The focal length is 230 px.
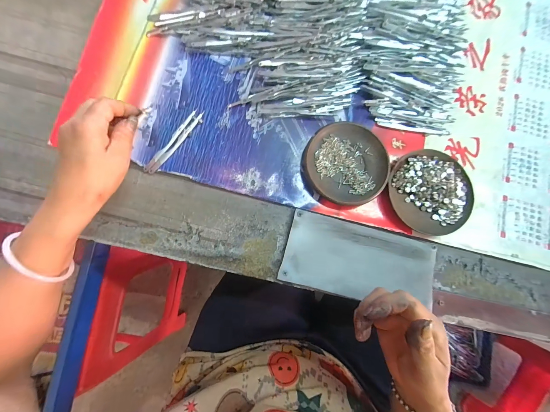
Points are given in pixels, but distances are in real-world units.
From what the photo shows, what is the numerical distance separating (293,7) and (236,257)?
0.354m

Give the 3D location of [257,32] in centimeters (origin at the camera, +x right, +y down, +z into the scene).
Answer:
(-2.5, -24.5, 33.1)

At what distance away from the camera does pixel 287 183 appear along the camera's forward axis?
32.1cm

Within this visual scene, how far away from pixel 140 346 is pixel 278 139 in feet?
2.092

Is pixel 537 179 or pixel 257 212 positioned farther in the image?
pixel 537 179

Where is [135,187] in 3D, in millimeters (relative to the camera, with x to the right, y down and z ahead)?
(-185, -25, 312)

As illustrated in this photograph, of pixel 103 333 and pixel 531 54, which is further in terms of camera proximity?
pixel 103 333

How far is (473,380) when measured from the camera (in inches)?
33.24

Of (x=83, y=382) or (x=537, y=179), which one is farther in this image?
(x=83, y=382)

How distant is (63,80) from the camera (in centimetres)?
32.9

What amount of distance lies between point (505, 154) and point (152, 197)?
0.518 m

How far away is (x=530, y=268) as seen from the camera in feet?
1.036

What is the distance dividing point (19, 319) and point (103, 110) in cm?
22.1

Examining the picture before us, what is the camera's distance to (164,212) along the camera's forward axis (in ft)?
1.022

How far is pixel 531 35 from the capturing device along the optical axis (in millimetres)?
384

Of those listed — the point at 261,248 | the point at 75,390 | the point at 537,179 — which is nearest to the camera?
the point at 261,248

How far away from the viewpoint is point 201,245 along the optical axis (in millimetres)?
306

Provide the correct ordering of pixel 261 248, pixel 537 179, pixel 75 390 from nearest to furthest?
pixel 261 248, pixel 537 179, pixel 75 390

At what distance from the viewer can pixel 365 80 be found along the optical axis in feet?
1.103

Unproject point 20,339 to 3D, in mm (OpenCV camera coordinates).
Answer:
(-248, 130, 229)

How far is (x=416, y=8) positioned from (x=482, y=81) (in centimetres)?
15.2

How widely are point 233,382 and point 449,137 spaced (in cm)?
45.2

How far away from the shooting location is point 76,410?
86.5cm
